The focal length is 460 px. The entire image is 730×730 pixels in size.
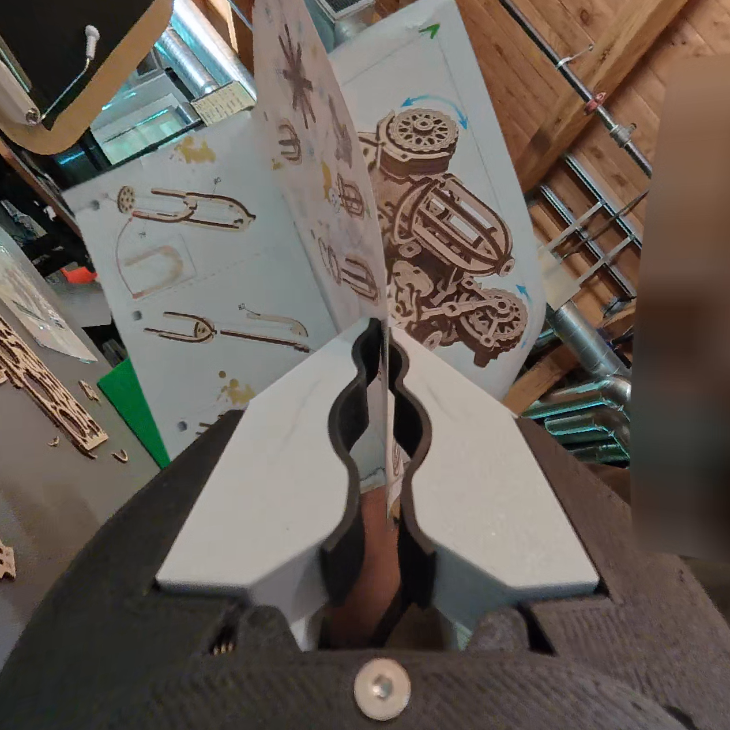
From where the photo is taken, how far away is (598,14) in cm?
246.7

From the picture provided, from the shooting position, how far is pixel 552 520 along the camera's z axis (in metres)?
0.072

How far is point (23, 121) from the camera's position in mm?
375

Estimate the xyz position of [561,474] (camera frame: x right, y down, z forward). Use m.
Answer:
(0.035, 0.020, 0.080)

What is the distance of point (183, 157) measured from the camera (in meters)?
0.187

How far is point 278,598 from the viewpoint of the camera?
0.065 metres

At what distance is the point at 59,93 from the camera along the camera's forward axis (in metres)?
0.405

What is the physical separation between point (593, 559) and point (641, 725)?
2.3 cm

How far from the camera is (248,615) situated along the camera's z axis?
0.061m

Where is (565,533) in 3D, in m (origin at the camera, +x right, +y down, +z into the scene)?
(0.031, 0.026, 0.070)

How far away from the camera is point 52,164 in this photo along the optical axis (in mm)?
2613

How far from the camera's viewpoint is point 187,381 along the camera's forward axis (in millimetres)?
183

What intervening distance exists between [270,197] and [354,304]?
0.210 ft

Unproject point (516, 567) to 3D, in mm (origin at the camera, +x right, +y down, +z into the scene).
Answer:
(22, 29, 65)

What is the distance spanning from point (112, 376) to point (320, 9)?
3195 millimetres

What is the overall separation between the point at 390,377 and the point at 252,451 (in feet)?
0.164

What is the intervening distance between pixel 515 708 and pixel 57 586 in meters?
0.061
